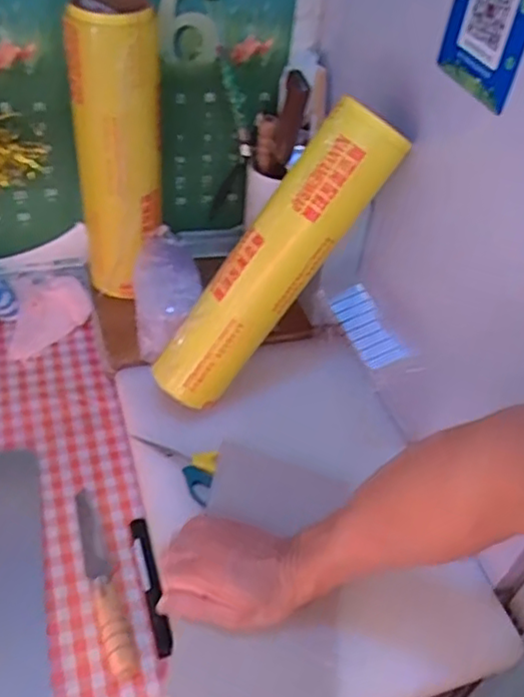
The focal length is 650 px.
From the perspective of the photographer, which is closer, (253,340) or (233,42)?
(253,340)

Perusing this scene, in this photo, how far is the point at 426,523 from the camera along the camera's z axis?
455 mm

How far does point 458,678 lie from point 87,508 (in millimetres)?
402

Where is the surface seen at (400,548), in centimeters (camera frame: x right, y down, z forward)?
(10.2, 14.6, 48.0)

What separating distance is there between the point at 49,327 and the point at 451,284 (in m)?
0.572

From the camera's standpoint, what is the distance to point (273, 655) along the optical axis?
22.35 inches

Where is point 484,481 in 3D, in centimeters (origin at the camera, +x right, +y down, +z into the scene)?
(14.0, 8.3, 41.0)

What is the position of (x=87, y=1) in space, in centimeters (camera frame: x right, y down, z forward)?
(-19.1, -38.1, 70.5)

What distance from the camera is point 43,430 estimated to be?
773 millimetres

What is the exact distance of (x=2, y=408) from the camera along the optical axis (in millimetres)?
789

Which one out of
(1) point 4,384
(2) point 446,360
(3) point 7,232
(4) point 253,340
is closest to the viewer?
(4) point 253,340

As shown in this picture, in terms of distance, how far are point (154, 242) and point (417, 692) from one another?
583 mm

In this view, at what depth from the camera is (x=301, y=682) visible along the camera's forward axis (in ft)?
1.848

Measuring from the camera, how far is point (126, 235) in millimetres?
838

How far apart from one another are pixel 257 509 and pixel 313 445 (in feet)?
0.379

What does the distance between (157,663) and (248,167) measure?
24.97 inches

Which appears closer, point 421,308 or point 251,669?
point 251,669

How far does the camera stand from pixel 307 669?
0.572 metres

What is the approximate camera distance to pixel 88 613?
619 millimetres

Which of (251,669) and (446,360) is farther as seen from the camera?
(446,360)

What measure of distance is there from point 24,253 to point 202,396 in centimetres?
37.9

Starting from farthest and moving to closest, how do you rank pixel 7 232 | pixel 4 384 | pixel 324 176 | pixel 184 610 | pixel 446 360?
pixel 446 360, pixel 7 232, pixel 4 384, pixel 324 176, pixel 184 610

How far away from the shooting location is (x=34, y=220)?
0.903m
